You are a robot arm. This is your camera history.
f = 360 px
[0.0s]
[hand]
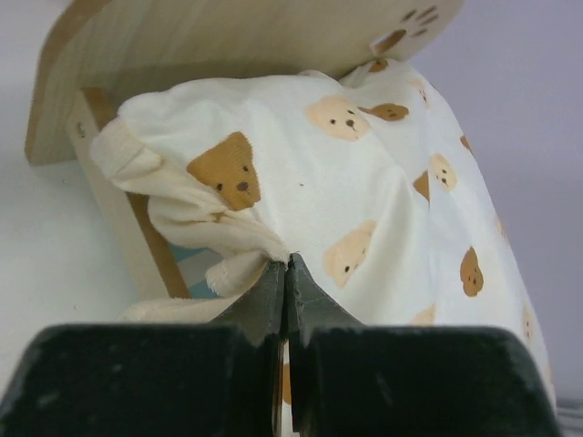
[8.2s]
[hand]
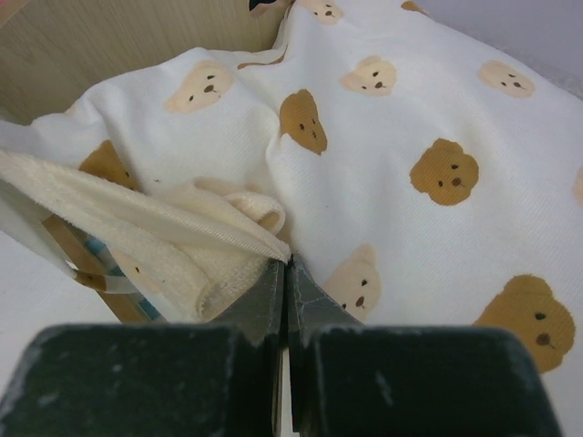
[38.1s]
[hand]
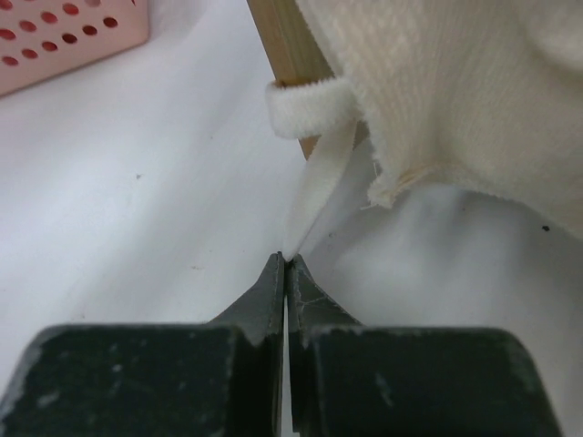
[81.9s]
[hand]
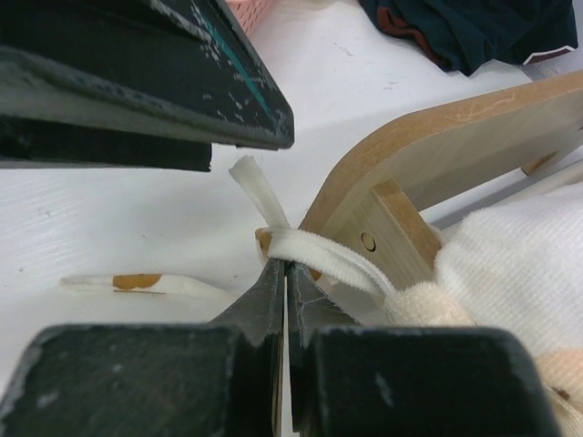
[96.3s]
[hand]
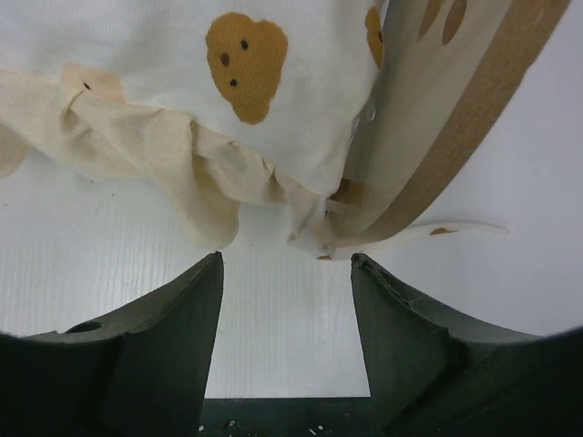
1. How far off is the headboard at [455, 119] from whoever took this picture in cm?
~9.4 cm.
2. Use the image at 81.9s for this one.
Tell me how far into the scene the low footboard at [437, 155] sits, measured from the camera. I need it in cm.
~15.6 cm.
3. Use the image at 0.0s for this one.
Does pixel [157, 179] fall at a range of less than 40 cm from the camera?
Yes.
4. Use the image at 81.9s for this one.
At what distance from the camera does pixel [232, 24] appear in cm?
~8.8 cm.
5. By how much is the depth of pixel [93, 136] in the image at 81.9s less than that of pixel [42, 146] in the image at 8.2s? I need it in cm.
4.0 cm.
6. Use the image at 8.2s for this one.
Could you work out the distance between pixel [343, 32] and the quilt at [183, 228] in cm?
~18.8 cm.
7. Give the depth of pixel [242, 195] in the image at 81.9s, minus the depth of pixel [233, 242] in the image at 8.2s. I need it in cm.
14.1 cm.
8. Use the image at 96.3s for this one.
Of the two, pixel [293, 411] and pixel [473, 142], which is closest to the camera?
Pixel [473, 142].
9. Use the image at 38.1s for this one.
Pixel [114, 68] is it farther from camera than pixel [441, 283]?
Yes.
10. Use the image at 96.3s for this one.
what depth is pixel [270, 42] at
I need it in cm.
~12.8 cm.
